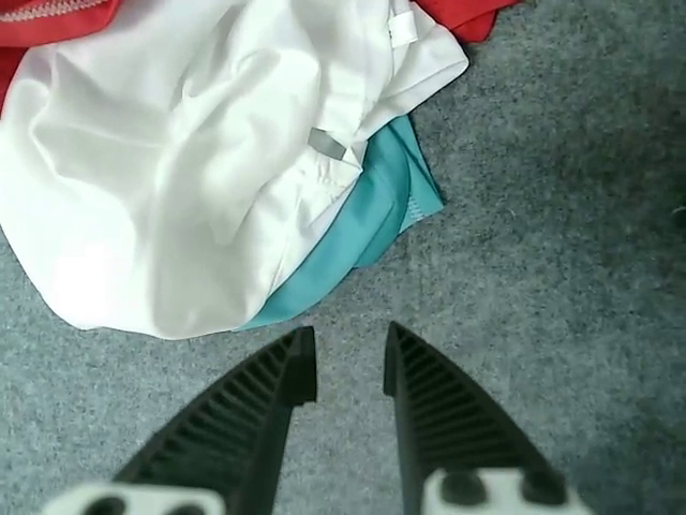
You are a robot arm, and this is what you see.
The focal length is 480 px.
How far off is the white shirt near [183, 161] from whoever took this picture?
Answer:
Roughly 21.1cm
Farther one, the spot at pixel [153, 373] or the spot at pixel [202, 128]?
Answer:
The spot at pixel [153, 373]
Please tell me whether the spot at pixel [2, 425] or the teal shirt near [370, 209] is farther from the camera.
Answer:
The spot at pixel [2, 425]
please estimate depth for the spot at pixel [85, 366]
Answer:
Roughly 32.5cm
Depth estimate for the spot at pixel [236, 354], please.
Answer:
Roughly 29.5cm
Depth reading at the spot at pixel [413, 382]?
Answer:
Roughly 10.1cm
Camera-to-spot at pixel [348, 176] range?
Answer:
Roughly 23.7cm
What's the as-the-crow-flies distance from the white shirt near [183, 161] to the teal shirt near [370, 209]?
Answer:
Roughly 9.1cm
